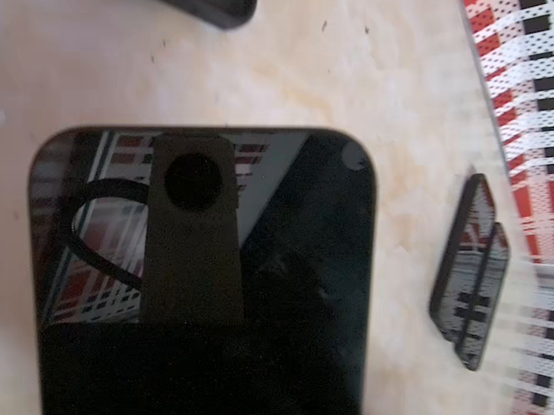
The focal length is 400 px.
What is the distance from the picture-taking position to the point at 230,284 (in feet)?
0.28

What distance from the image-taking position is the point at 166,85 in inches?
6.42

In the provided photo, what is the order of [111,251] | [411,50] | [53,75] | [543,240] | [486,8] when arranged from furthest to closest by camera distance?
1. [543,240]
2. [486,8]
3. [411,50]
4. [53,75]
5. [111,251]

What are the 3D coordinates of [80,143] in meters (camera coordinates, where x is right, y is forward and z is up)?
(-0.040, 0.078, 0.012)

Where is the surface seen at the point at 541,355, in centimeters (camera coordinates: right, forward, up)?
(44.6, 77.2, -24.6)

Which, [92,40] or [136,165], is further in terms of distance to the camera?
[92,40]

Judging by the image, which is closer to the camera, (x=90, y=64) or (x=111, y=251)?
(x=111, y=251)

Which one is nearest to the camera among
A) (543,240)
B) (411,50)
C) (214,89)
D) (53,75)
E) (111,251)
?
(111,251)

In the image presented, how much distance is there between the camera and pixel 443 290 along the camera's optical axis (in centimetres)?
40.1

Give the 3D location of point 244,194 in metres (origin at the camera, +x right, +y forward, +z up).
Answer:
(-0.007, 0.084, 0.002)

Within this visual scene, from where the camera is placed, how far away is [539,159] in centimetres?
62.1

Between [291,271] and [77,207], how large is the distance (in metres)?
0.05

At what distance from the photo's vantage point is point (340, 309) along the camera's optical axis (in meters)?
0.09

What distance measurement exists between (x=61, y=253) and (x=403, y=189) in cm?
30.2

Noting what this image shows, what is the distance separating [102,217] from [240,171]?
3.0cm

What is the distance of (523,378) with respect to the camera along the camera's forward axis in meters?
0.76

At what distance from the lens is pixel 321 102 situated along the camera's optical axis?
0.821 feet

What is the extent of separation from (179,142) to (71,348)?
4.7cm

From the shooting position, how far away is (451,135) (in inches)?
16.40

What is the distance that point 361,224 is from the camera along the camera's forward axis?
0.09 meters

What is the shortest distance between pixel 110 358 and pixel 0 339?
0.209ft

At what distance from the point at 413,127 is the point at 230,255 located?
0.980 feet

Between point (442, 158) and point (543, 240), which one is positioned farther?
point (543, 240)
